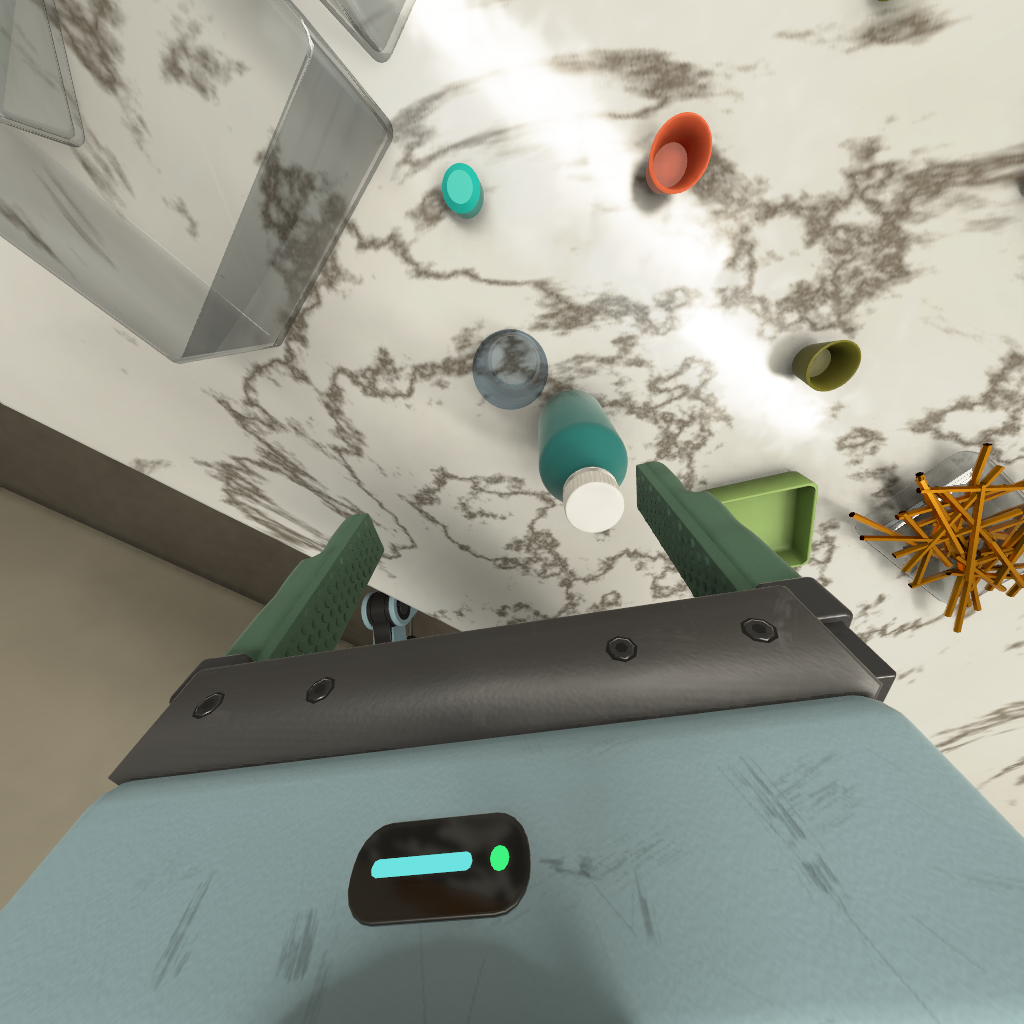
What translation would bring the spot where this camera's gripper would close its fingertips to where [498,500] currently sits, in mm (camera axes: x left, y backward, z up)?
(9, -204, 10)

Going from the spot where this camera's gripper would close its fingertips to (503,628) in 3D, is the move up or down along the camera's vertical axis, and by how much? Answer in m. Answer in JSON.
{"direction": "down", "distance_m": 0.022}

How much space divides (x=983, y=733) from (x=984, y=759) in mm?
74

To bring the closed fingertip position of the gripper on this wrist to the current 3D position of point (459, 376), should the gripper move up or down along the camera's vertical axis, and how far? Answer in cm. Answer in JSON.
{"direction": "up", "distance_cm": 11.1}

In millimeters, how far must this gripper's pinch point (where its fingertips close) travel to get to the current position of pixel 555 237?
215

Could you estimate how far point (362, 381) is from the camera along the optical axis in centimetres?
30.7

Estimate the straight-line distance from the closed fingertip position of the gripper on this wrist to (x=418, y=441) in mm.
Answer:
206

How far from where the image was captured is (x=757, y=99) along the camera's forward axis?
21.2cm

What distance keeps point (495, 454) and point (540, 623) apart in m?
0.279

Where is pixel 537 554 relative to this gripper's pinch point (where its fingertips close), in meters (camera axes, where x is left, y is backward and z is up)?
(-0.031, -0.234, -0.046)

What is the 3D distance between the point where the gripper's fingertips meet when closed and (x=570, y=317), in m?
0.196

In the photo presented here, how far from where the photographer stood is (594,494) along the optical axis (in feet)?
0.588

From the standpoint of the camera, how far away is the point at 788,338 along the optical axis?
10.73 inches

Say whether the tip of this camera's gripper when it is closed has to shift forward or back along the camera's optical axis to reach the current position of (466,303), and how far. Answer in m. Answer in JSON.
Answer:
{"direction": "forward", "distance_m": 0.121}

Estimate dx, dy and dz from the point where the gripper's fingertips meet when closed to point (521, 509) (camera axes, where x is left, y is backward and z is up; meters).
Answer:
(-0.013, -0.208, 0.002)

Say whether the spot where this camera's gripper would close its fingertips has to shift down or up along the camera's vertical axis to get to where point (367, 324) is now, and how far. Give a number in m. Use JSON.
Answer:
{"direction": "up", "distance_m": 0.146}

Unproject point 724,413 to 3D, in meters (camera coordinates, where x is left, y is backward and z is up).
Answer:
(-0.177, -0.303, 0.082)

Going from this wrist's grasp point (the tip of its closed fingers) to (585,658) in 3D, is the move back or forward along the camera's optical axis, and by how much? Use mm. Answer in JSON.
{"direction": "back", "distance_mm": 96}

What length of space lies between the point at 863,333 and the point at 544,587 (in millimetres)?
341

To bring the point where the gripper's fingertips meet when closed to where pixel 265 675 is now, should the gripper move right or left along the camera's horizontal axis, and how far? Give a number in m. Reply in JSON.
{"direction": "left", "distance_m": 0.041}
